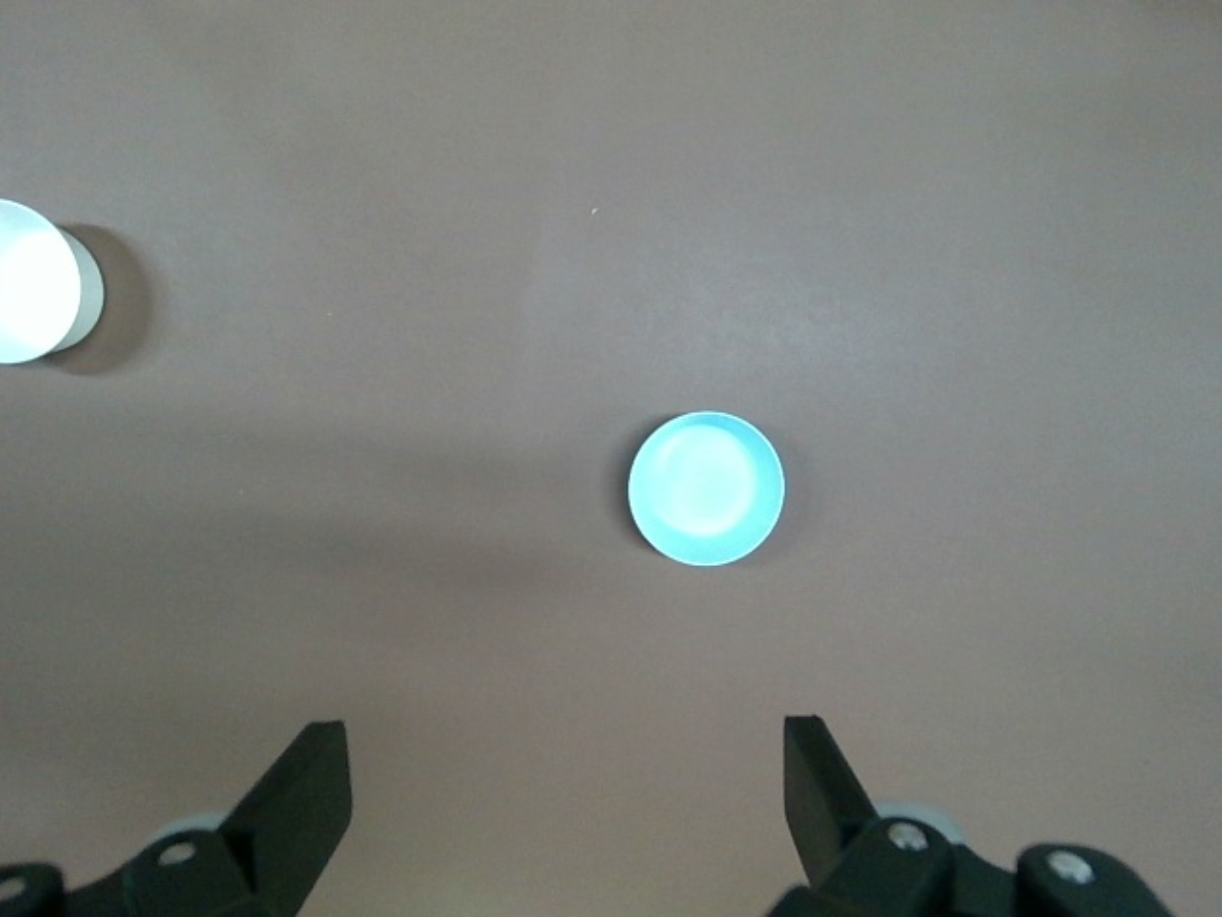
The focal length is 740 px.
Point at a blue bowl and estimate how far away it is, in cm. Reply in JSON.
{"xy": [709, 490], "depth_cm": 60.8}
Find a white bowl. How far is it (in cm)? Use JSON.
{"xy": [31, 279], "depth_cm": 57.3}
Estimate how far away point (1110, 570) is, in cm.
62.3
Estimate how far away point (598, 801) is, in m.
0.651
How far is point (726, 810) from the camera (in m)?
0.652
